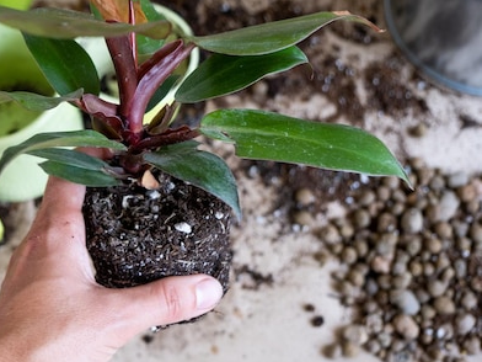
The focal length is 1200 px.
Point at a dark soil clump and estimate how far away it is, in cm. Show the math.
Location: (156, 233)
Endpoints: (86, 230), (228, 235)
Size in the image = √((228 − 86)² + (235 − 230)²) = 142 px
Real size ≈ 7.8 cm
Distance = focal length × real size / size in the image = 1200 × 7.8 / 142 = 65.9 cm
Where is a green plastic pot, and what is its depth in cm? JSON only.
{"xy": [4, 124], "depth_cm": 86.1}
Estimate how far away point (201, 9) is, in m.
0.909
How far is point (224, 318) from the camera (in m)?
0.836
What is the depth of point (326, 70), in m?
0.892
